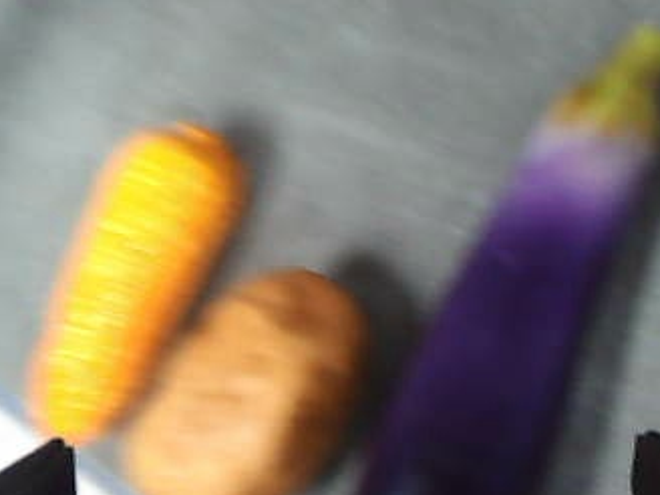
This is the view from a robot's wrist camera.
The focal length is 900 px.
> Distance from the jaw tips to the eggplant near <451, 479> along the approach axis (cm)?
Along where the gripper points, the separation between its tips and the eggplant near <451, 479> is 9.0 cm.
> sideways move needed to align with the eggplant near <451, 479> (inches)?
For the fingers to line up with the eggplant near <451, 479>, the hand should shift 1.0 in right.
